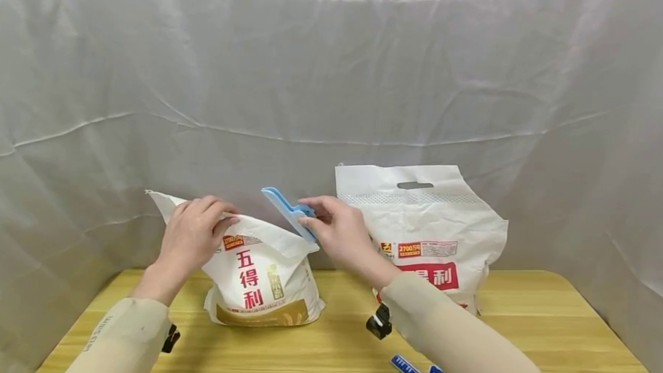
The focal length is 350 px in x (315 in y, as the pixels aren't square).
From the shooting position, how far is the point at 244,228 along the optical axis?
1.867ft

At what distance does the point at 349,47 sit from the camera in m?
0.49

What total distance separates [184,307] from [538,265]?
770mm

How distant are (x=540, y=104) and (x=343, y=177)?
334mm

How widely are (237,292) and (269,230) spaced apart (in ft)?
0.42

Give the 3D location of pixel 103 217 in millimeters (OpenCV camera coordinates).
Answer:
(-441, 67, 659)

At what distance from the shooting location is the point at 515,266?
0.81 m

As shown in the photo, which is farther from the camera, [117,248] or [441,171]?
[117,248]

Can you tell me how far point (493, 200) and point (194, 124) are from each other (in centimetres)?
57.1

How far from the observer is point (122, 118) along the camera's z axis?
56.1cm

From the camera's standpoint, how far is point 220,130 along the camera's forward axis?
565 mm

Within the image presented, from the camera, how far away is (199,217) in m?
0.49

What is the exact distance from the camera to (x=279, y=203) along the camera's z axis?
20.56 inches

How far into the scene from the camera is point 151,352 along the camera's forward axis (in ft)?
1.30

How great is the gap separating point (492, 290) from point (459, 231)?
275mm

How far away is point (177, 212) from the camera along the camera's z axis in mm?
518

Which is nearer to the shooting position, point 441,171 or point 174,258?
point 174,258

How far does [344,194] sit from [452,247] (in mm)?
205

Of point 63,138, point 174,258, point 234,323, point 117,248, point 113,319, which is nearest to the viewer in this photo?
point 113,319

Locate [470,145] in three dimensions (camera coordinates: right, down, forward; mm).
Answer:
(238, -77, 603)

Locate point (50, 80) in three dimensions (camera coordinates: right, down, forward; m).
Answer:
(-0.410, -0.170, 0.498)

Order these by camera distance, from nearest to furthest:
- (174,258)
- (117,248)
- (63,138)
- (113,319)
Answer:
(113,319), (174,258), (63,138), (117,248)

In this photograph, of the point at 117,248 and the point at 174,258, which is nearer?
the point at 174,258
